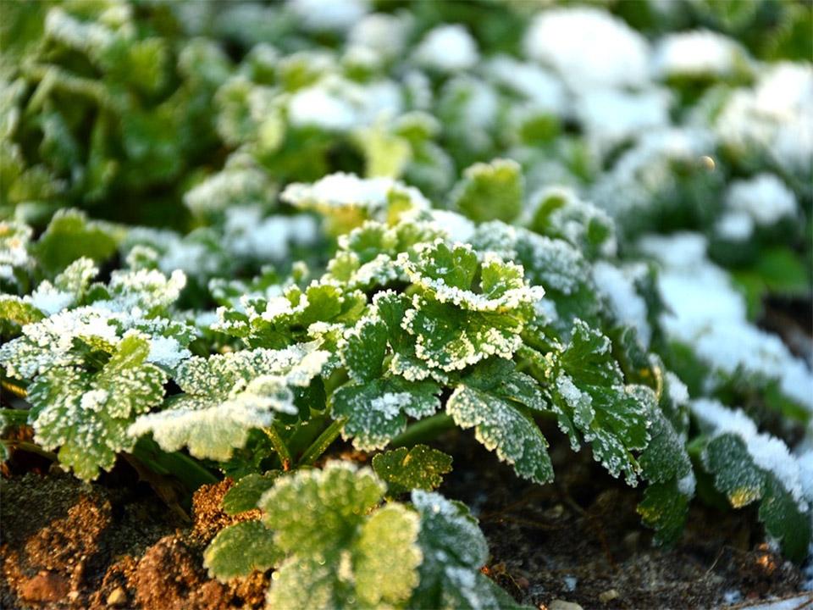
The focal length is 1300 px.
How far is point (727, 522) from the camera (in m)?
0.405
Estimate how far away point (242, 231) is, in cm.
50.9
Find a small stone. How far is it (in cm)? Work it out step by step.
Pixel: (44, 588)
Opposite edges: (19, 590), (69, 585)
Size in pixels = √((69 − 19)² + (590 − 585)²) = 50 px
Actual size ≈ 1.3 cm
Distance from the camera = focal length × actual size ÷ size in pixels = 1300 × 1.3 ÷ 50 = 33.8 cm
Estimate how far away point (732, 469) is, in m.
0.380
